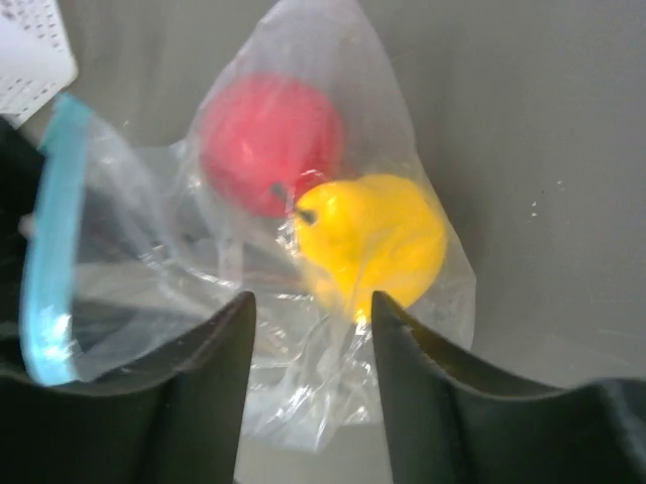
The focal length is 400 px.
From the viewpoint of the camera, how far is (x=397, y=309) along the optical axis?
12.2cm

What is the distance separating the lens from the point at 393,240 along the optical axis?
0.577ft

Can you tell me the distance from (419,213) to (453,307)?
68 millimetres

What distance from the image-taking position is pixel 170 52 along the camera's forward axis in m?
0.301

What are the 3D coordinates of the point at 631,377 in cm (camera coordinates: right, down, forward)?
(14.8, 6.3, 18.7)

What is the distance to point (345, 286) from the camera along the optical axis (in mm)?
181

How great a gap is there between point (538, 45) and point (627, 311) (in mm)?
135

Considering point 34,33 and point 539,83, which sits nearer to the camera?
point 539,83

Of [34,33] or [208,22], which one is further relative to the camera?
[34,33]

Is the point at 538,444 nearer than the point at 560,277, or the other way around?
the point at 538,444

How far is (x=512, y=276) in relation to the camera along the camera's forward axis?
0.667 feet

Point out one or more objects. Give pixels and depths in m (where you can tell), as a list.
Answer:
- red fruit (267,141)
- yellow fruit (373,238): 0.174 m

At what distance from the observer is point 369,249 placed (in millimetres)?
175

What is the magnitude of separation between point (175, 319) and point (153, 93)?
19.1cm

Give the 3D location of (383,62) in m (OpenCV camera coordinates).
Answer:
(0.035, -0.107, 0.230)

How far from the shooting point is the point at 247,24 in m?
0.269

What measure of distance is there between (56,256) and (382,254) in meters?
0.127

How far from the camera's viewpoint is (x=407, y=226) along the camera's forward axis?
0.579 ft
